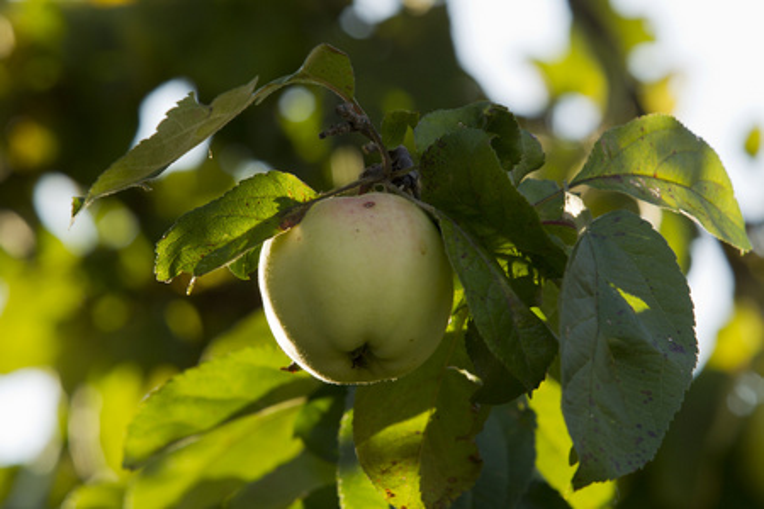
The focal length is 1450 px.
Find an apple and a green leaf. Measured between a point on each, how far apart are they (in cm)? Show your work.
Apple: pixel (357, 289), depth ≈ 50.3 cm
Green leaf: pixel (622, 346), depth ≈ 50.3 cm
Offset in the image plane ≈ 9.4 cm
Depth offset = 50.3 - 50.3 = 0.0 cm
Total distance = sqrt(offset in the image plane^2 + depth offset^2) = sqrt(9.4^2 + 0.0^2) = 9.4 cm
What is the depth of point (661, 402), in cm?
49.3
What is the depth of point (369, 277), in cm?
50.4
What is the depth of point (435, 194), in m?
0.52
